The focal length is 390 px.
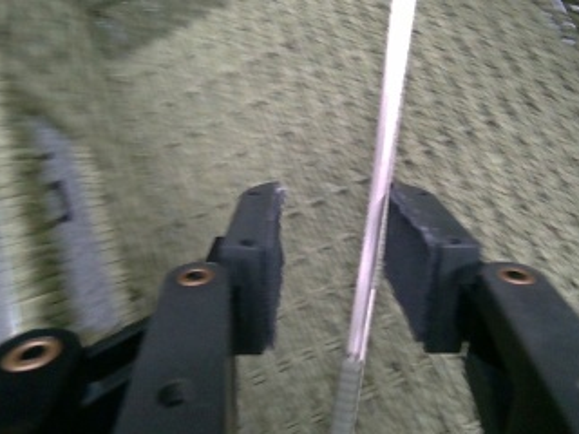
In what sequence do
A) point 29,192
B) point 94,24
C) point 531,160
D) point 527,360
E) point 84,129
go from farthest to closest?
point 94,24 → point 531,160 → point 84,129 → point 29,192 → point 527,360

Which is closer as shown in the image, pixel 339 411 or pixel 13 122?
pixel 13 122

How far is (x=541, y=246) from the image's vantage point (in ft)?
0.60

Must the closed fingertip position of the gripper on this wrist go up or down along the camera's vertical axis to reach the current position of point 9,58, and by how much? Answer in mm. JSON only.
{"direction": "up", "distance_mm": 48}

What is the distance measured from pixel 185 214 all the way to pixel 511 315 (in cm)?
18.1

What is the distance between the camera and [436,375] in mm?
175

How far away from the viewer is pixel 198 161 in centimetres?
22.4

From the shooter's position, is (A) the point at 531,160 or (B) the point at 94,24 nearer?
(A) the point at 531,160

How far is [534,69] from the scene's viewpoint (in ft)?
0.68

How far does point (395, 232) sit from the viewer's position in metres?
0.10

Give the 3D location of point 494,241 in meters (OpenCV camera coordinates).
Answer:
(0.101, 0.012, 0.187)

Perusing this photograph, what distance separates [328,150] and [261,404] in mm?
132

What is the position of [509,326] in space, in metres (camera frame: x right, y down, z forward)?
(0.035, 0.017, 0.060)

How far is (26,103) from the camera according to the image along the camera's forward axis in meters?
0.13

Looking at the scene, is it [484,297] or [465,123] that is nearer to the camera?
[484,297]

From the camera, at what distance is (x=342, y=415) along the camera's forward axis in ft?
0.58

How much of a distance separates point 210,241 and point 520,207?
158 millimetres

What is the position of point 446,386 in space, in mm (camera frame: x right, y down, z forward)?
(71, 76, 173)

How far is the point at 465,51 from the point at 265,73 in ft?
0.38

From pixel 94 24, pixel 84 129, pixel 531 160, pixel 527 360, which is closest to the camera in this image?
pixel 527 360

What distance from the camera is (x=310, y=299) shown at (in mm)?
193

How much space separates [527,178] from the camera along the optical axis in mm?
193

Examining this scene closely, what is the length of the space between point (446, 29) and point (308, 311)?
7.02 inches

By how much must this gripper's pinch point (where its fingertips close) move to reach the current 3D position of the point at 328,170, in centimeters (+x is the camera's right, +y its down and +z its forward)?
(1.1, -2.0, 10.3)

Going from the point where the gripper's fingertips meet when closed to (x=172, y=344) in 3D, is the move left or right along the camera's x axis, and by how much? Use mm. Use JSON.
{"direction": "left", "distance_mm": 28}

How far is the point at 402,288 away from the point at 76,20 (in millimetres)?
238

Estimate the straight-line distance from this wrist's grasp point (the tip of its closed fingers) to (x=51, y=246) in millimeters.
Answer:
80
